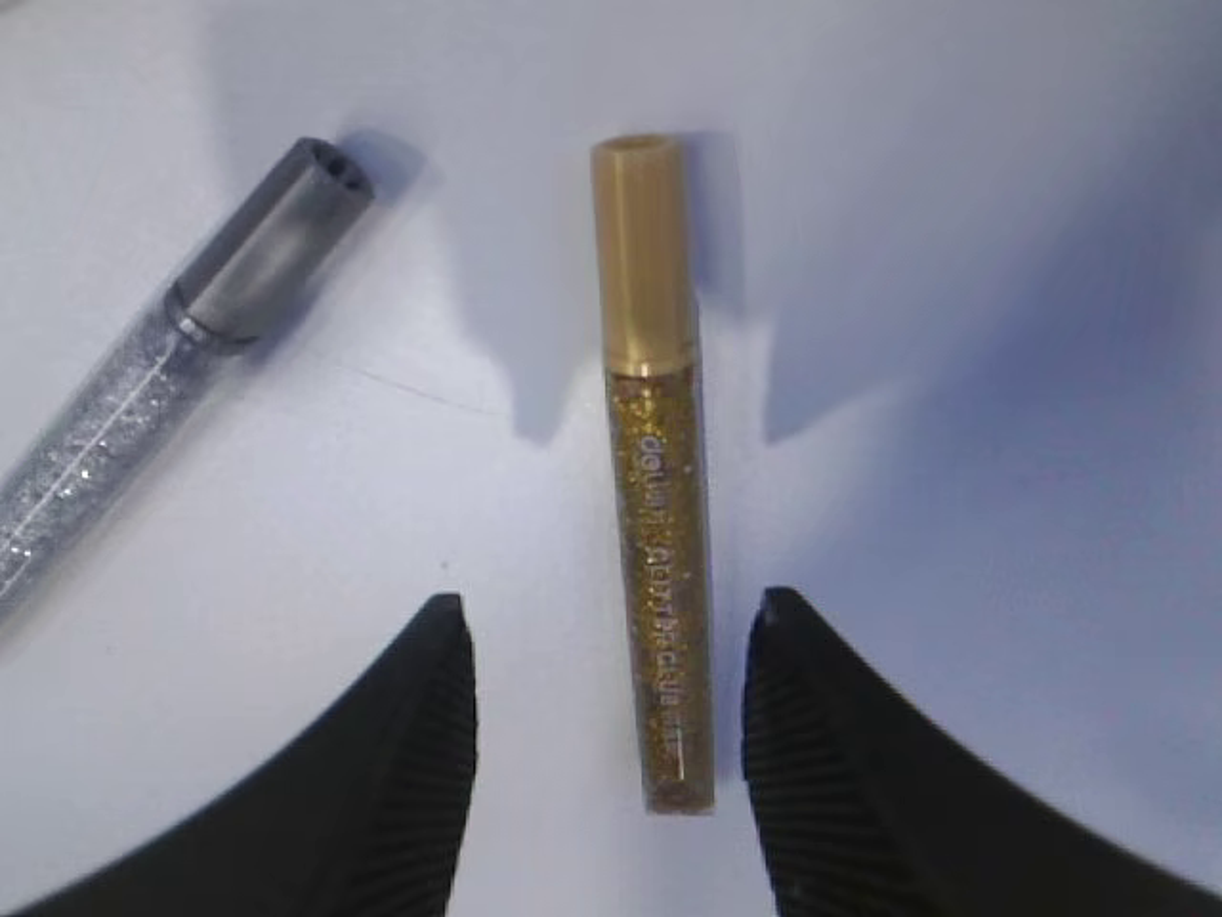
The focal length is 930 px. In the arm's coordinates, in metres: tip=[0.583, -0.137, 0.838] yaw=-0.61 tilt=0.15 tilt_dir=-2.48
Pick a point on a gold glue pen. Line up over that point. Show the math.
Gold glue pen: pixel (650, 516)
Spot straight below the gripper: (610, 481)
Error right in the picture ~ 0.006 m
Error up in the picture ~ -0.005 m
Picture right, in the arm's axes = (cos(yaw), sin(yaw)) = (cos(-0.61), sin(-0.61)) = (0.820, -0.573)
Picture up, in the arm's axes = (-sin(yaw), cos(yaw)) = (0.573, 0.820)
Move = error right * picture right + error up * picture up = 0.006 * (0.820, -0.573) + (-0.005) * (0.573, 0.820) = (0.002, -0.008) m
New position = tip + move = (0.583, -0.137) + (0.002, -0.008) = (0.585, -0.145) m
Distance to move = sqrt(0.002**2 + (-0.008)**2) = 0.008 m
Lined up to begin with (within 0.02 m)? 0.008 < 0.02, so yes
